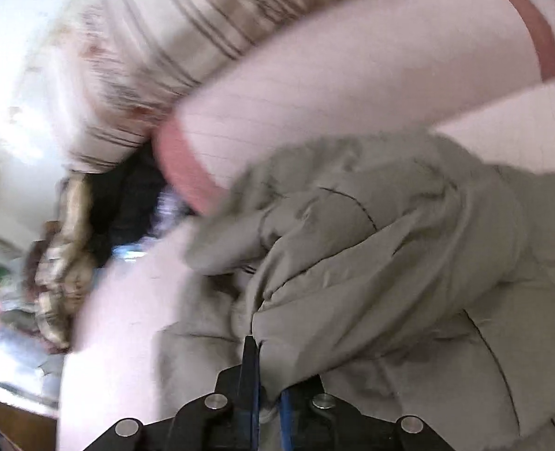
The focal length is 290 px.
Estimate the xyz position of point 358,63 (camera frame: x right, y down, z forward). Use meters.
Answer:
(0.115, -0.234, 0.347)

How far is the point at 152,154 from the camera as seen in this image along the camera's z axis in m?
0.55

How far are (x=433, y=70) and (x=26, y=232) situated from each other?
1.38 metres

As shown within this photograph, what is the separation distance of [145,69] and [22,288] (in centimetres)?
92.4

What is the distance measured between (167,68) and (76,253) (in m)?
0.50

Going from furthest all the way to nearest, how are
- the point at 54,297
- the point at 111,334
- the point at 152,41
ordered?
the point at 54,297 → the point at 111,334 → the point at 152,41

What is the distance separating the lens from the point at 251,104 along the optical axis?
0.40 m

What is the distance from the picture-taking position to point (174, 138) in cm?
46.7

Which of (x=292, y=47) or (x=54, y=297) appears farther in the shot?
(x=54, y=297)

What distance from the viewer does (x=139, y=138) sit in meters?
0.49

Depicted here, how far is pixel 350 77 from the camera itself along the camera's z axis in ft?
1.17

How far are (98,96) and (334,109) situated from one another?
0.39 meters

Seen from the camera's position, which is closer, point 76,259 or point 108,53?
point 108,53

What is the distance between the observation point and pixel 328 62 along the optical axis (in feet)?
1.17

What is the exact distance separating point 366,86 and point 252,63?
17.5 centimetres

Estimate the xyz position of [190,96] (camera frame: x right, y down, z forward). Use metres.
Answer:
(-0.144, -0.226, 0.440)

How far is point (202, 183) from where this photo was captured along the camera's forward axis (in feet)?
1.53

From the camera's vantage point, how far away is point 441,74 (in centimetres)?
33.1

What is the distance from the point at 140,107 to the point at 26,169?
62.8 centimetres

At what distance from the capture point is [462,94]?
13.49 inches

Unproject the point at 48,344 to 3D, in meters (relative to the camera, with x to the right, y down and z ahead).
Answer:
(-0.655, 0.309, 0.566)

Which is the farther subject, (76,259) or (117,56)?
(76,259)

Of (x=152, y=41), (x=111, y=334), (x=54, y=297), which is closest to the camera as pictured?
(x=152, y=41)
